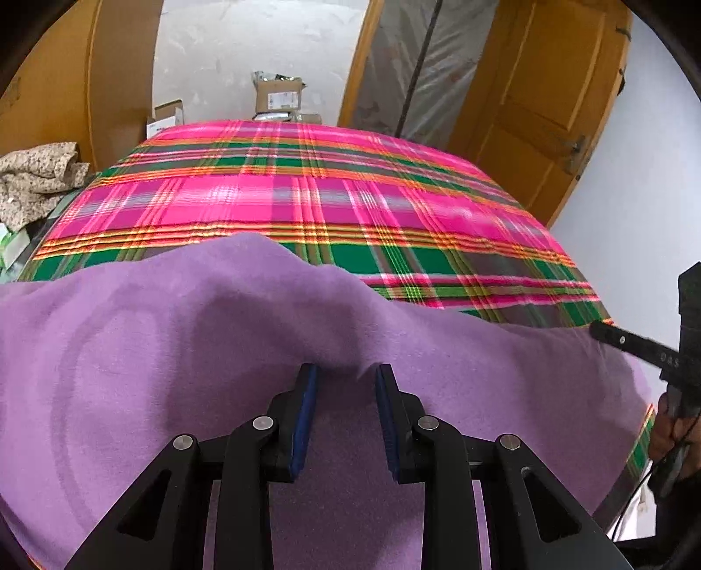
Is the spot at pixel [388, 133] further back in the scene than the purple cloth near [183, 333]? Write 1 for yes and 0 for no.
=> 1
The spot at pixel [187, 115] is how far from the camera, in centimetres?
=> The spot at pixel [187, 115] sits about 88.9 centimetres away.
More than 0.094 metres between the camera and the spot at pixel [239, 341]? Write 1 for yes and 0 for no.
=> 1
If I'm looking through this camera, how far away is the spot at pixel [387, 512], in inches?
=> About 3.6 inches from the camera.
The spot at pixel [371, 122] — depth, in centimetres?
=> I'd estimate 140.7 centimetres.
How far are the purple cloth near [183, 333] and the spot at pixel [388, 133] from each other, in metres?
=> approx 1.786 metres
